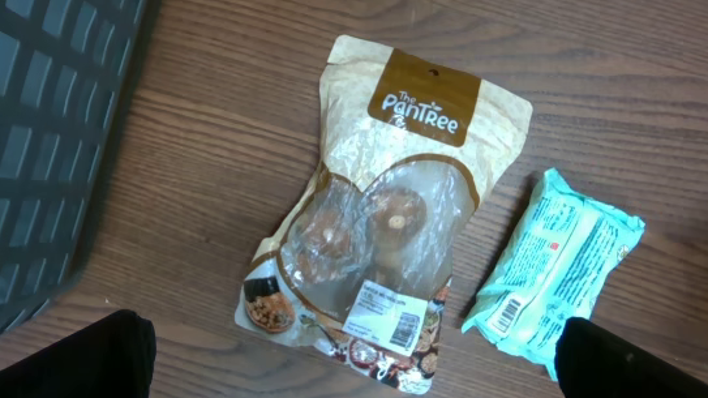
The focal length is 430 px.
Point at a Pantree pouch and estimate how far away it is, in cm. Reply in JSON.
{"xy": [423, 127], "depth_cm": 28.4}
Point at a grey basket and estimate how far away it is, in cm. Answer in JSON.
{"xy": [43, 21], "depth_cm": 19.4}
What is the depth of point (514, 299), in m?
0.289
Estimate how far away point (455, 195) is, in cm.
28.3
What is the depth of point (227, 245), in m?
0.315
